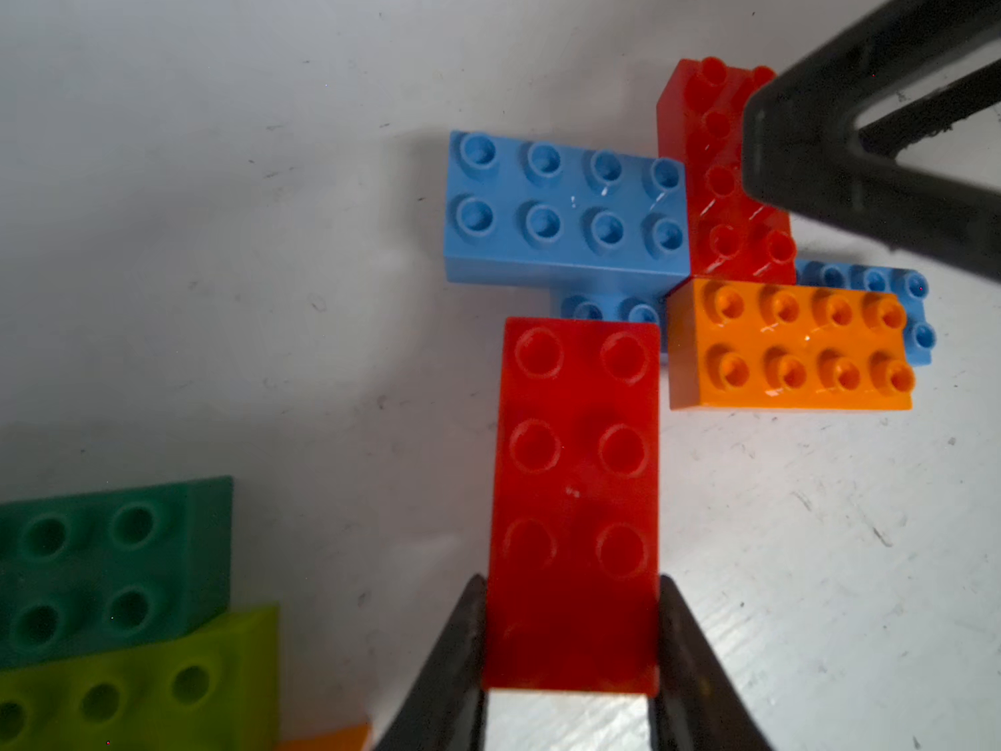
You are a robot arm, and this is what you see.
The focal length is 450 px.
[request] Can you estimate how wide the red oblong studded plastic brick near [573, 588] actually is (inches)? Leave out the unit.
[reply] 1.2
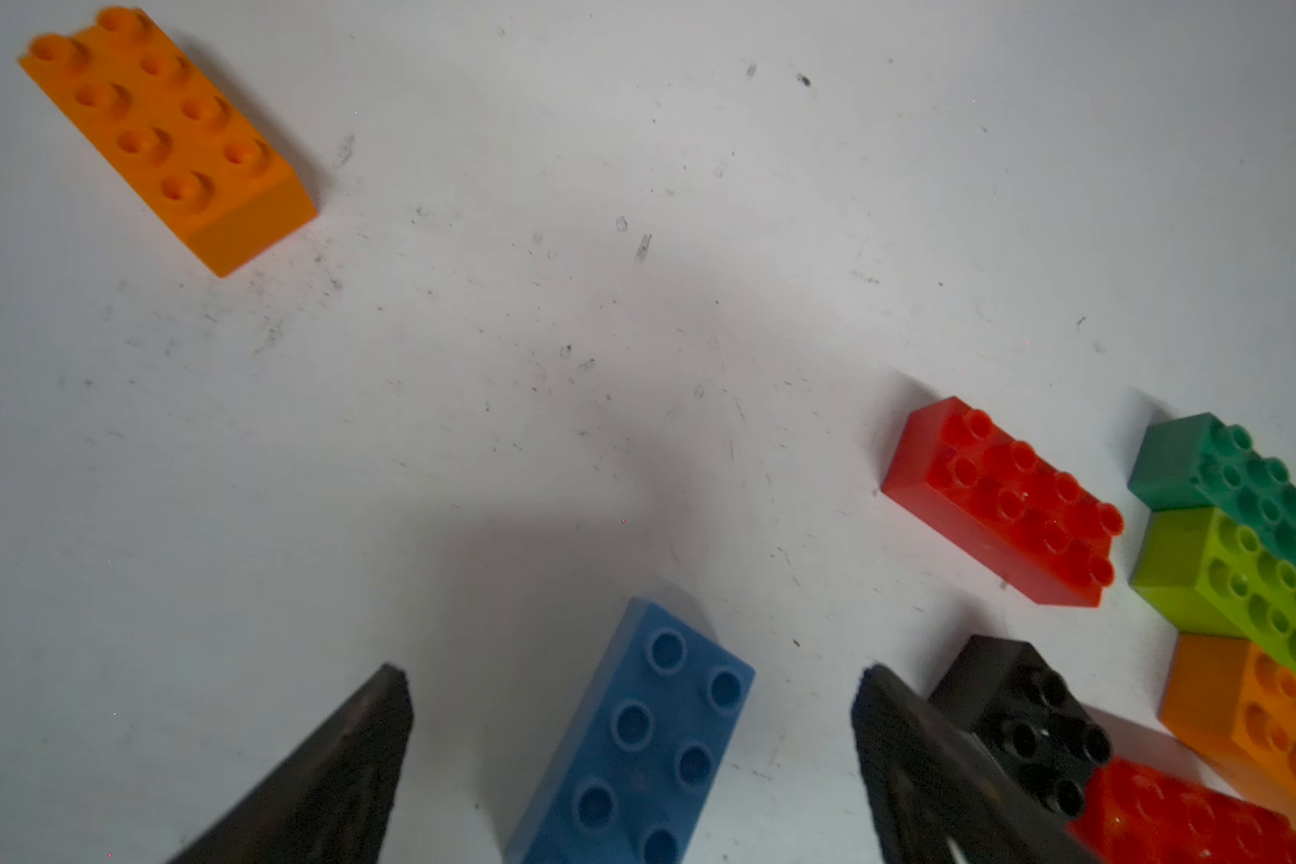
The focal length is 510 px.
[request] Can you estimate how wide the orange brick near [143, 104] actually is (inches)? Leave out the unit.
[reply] 1.2
